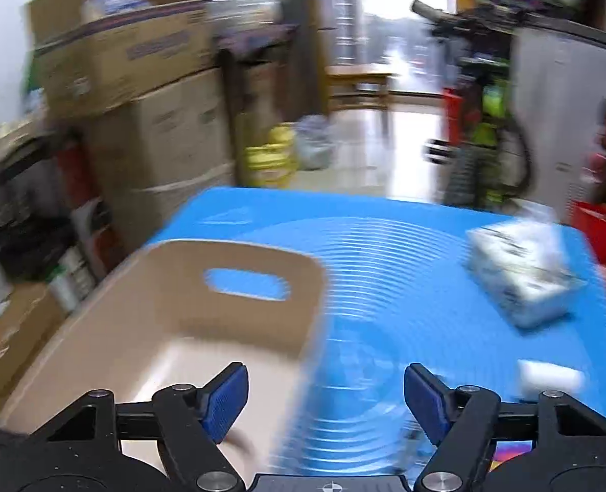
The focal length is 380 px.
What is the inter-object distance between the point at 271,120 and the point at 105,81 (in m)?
1.024

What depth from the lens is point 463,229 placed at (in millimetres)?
546

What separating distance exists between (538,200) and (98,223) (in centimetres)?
163.3

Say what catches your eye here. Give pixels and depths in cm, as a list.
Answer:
- tissue pack [523,277]: 36.8 cm
- small white cylinder [551,376]: 28.0 cm

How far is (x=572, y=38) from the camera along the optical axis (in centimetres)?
92.9

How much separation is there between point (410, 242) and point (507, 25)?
3.588 feet

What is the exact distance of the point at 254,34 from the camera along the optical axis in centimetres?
126.6

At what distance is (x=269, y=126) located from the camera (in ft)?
5.592

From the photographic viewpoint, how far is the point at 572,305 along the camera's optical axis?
0.392 m

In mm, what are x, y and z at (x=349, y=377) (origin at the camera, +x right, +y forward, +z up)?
(44, 354, -127)

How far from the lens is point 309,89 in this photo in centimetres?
203.8

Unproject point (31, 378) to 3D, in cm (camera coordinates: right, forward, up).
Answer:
(-21.8, 23.3, -9.7)

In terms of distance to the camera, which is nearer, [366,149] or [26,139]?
[26,139]

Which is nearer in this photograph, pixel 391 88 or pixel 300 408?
pixel 300 408

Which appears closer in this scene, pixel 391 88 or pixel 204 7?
pixel 204 7

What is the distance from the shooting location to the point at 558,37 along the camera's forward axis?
3.266 feet

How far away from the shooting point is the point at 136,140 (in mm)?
924

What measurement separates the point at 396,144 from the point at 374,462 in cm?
210.1
